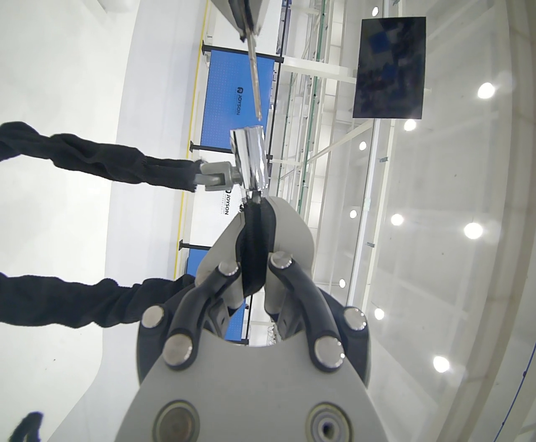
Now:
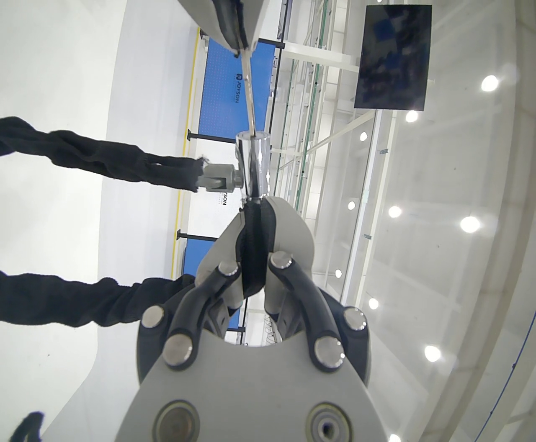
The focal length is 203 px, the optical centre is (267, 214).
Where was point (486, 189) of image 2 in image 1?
[487, 195]
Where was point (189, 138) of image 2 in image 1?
[191, 149]
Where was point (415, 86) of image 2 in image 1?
[412, 95]
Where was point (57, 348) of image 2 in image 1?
[61, 352]
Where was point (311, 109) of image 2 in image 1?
[310, 120]
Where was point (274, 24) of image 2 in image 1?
[273, 40]
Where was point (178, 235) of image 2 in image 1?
[180, 245]
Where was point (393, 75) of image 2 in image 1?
[390, 85]
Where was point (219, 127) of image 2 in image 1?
[221, 138]
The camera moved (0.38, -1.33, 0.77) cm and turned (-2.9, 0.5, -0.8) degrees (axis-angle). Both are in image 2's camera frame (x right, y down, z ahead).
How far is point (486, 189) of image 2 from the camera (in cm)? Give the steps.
Match in image 1: (487, 195)
Lens distortion: too large to triangulate
Depth ~ 296.9 cm
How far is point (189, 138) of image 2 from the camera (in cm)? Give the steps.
Match in image 1: (191, 149)
Lens distortion: small
With the camera's turn undone = (191, 149) rotated by (2.9, -0.5, 0.8) degrees = (189, 136)
Shift in y = 136 - 138 = -2 px, too small to triangulate
Depth ~ 259.1 cm
